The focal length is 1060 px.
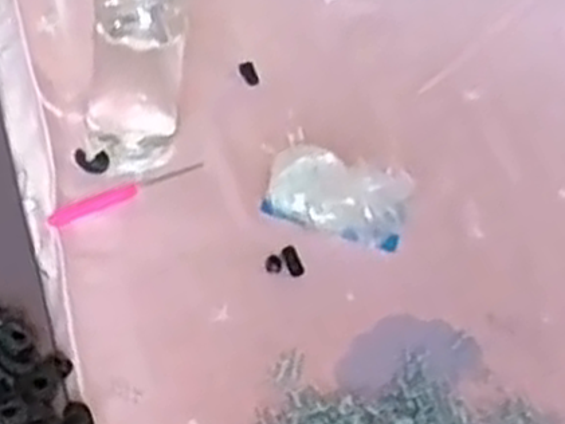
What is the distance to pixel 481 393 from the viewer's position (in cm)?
61.3

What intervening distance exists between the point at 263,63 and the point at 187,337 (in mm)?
260

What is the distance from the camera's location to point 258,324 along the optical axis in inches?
24.00

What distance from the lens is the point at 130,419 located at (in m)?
0.546

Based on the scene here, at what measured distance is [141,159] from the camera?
2.318ft

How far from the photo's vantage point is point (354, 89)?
780 millimetres

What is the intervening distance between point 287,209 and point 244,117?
9.9 centimetres

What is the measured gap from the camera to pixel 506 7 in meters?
0.892

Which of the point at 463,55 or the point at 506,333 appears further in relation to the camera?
the point at 463,55

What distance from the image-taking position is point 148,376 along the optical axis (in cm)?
56.6

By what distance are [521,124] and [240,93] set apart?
19.5cm

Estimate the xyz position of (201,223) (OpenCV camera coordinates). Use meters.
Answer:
(-0.050, 0.007, 0.660)

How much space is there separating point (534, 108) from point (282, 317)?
0.284 metres

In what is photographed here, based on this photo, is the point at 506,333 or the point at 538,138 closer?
the point at 506,333

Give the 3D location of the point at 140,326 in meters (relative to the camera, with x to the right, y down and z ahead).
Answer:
(-0.078, 0.064, 0.586)

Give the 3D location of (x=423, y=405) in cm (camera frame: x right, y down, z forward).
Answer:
(7.4, 10.4, 58.5)

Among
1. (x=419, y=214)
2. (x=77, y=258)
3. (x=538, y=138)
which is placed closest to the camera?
(x=77, y=258)

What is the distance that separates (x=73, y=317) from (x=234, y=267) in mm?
107

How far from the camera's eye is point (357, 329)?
625mm

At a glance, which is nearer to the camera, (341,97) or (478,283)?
(478,283)

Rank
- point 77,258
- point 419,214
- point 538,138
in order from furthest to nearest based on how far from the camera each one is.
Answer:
point 538,138
point 419,214
point 77,258

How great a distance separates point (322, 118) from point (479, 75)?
13.4 centimetres

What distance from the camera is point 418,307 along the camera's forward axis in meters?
0.643
